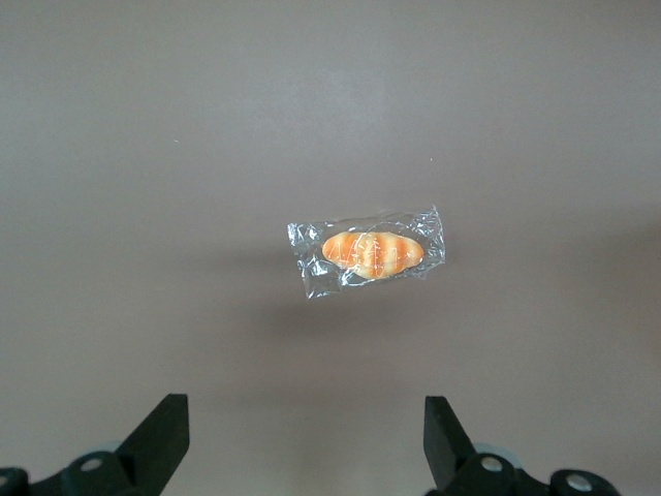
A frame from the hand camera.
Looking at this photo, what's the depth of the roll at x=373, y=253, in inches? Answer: It's 20.4 inches away.
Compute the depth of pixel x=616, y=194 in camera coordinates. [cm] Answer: Maybe 53.9 centimeters.
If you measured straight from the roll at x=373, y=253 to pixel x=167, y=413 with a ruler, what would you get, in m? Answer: Roughly 0.405 meters.
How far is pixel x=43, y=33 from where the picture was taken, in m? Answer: It's about 0.493 meters away.
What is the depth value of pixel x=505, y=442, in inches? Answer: It's roughly 24.3 inches from the lens.
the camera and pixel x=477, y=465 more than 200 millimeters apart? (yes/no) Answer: No
